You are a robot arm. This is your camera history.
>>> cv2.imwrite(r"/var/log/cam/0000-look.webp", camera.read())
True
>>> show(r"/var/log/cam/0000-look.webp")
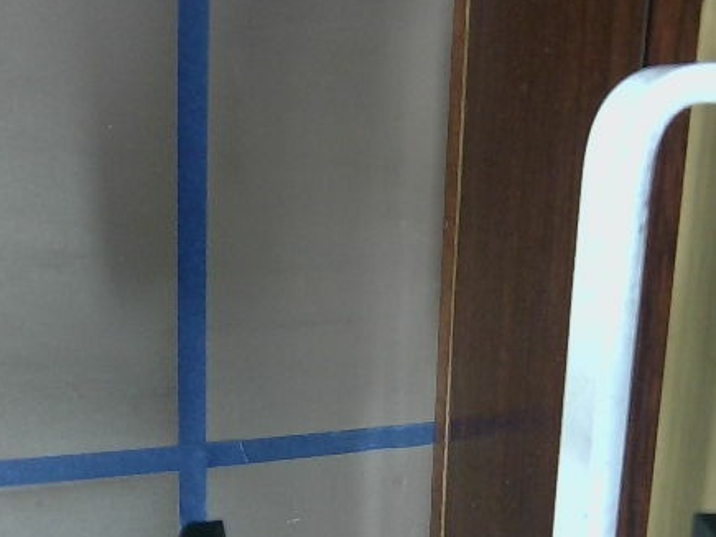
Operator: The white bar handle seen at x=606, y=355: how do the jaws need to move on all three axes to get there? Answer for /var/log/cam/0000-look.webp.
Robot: Right by 29 mm; up by 40 mm; back by 7 mm.
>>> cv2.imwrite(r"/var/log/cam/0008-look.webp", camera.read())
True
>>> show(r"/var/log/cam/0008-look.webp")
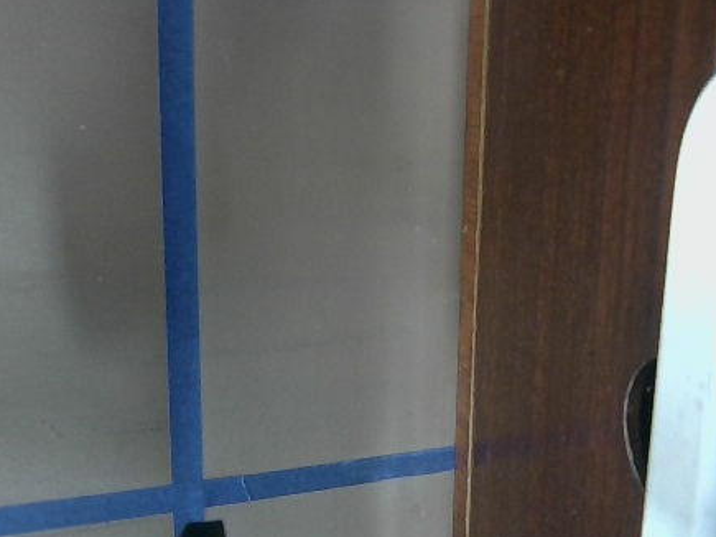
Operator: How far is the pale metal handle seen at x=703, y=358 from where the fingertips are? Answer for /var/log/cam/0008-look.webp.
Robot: 68 mm.
